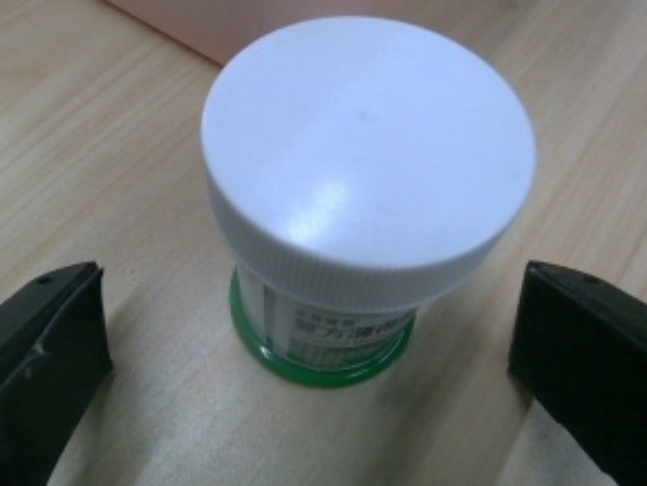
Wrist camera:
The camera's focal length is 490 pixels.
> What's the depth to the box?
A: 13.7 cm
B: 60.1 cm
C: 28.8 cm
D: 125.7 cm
A
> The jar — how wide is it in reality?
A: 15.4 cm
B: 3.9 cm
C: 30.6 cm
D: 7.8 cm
B
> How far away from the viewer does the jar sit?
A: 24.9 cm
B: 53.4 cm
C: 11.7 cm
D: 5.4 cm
D
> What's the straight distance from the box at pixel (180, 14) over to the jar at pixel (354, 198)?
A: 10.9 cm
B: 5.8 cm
A
